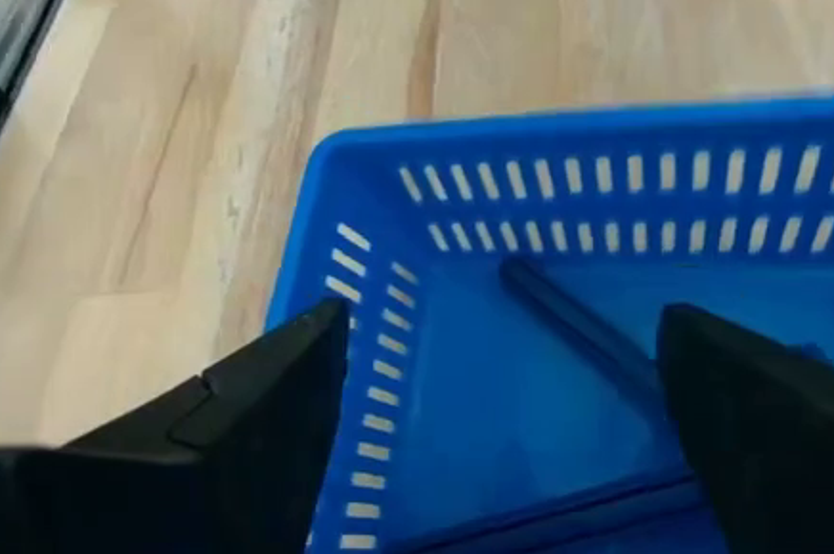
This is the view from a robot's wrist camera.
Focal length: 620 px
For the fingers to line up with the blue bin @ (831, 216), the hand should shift 8.0 cm right.
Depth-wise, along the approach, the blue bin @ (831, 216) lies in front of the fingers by 3.6 cm.
